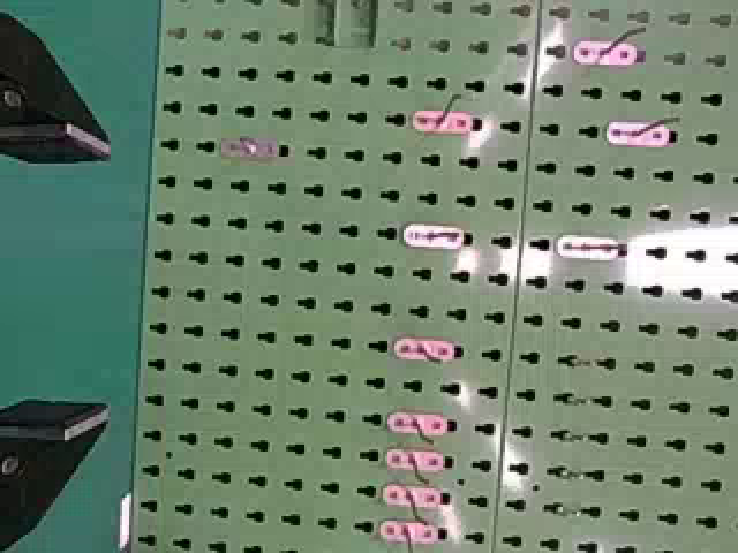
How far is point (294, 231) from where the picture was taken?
646mm

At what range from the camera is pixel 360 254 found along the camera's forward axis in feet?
2.13

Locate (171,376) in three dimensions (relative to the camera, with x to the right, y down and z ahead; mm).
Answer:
(-266, 135, 648)

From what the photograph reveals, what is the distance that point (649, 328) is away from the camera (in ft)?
2.26

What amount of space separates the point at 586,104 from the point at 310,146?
35.2cm

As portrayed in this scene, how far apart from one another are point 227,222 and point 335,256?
0.15 m

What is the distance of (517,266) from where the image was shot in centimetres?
65.8

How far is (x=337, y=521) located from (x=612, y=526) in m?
0.36

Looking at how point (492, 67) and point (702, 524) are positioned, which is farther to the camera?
point (702, 524)

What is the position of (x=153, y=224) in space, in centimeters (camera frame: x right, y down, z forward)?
(-28.7, -6.9, 63.7)

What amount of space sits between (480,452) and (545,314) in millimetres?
199

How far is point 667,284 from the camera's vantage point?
0.67 meters

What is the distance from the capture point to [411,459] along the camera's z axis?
26.15 inches

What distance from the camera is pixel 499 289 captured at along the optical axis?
2.156ft

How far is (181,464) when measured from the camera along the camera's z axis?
65.4 centimetres

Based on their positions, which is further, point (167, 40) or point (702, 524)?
point (702, 524)

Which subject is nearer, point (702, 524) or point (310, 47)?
point (310, 47)

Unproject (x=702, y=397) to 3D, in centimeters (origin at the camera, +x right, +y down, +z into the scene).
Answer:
(42.3, 15.5, 67.4)

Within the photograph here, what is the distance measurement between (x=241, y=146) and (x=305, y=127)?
8.8 centimetres

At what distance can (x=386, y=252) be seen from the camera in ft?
2.14

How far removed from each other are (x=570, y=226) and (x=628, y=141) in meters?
0.13
